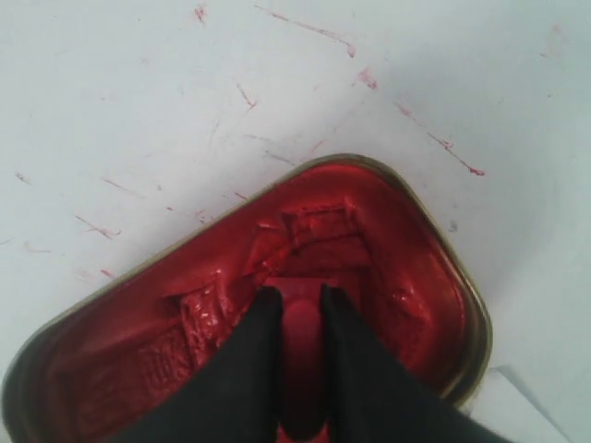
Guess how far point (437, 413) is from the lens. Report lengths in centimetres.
6.6cm.

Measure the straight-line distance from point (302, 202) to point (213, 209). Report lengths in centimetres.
Somewhere around 2.9cm.

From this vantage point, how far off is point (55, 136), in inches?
Point (55, 136) sits about 5.6in away.

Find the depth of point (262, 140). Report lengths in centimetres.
The camera is 14.5cm from point (262, 140).

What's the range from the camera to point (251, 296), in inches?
The camera is 5.1in from point (251, 296).

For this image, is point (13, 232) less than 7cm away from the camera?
no

